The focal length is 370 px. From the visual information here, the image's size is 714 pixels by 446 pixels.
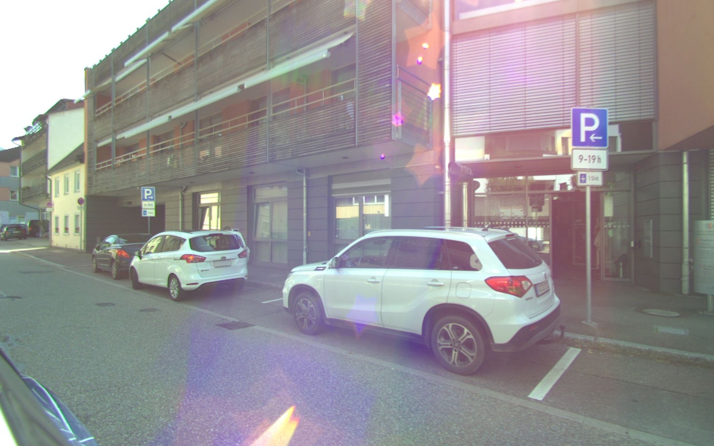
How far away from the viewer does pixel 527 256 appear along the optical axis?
425cm

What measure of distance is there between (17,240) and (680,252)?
163 ft

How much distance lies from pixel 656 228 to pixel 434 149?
509 centimetres

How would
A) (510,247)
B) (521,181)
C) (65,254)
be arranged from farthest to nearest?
(65,254) > (521,181) > (510,247)

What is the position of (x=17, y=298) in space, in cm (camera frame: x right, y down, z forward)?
(-754, 163, 822)

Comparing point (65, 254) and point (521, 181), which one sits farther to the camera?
point (65, 254)

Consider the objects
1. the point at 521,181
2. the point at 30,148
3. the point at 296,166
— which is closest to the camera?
the point at 296,166

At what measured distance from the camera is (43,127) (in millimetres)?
33308

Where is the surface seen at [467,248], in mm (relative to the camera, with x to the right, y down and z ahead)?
(1290, 286, 4397)

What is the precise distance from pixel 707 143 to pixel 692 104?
120cm

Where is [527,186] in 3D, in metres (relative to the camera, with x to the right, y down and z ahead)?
(5.49, -1.15, 12.09)

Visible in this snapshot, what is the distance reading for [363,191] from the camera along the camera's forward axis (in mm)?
10733

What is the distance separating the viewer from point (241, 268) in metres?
8.92

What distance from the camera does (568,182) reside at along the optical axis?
1150cm

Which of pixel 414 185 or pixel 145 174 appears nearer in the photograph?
pixel 414 185

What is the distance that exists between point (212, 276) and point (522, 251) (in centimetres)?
662

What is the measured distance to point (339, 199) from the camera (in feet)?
37.2

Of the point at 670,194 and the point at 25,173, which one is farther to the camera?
the point at 25,173

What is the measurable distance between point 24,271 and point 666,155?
67.2ft

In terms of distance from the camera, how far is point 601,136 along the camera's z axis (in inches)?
225

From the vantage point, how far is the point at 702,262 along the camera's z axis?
7639 millimetres

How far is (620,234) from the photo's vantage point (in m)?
11.3

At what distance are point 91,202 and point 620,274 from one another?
25.6 m
